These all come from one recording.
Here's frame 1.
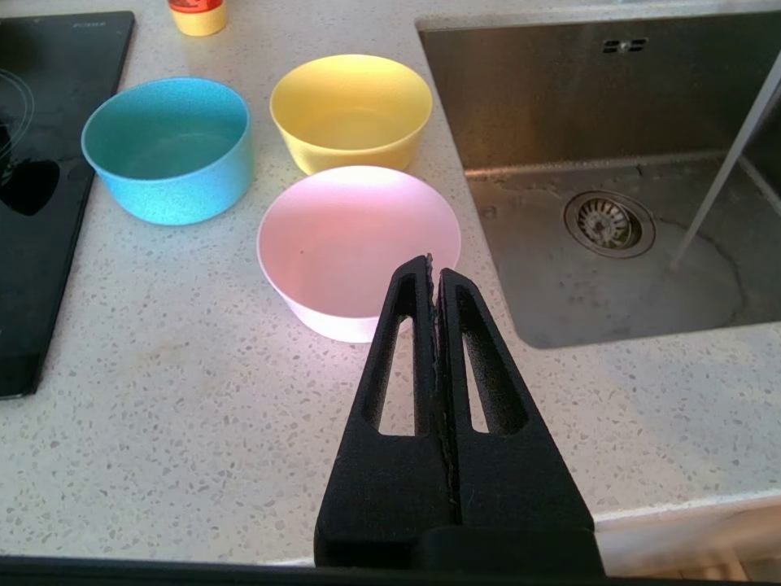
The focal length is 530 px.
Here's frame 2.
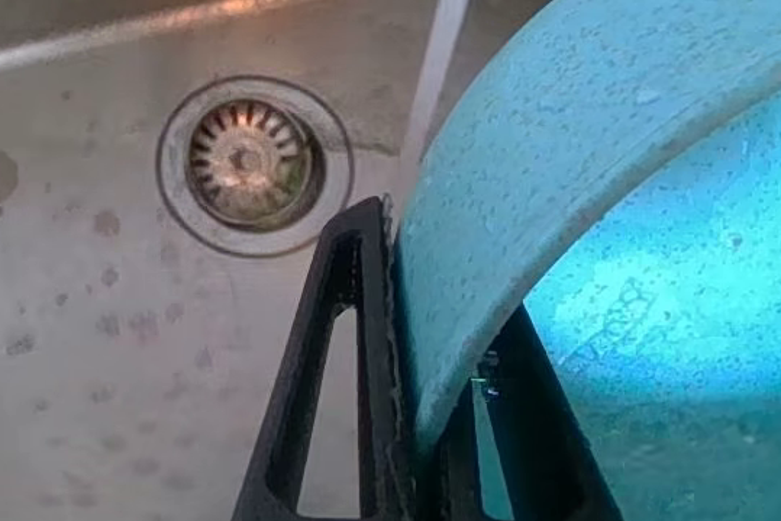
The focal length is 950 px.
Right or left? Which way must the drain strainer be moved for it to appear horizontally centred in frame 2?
right

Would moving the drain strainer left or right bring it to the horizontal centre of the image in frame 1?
left

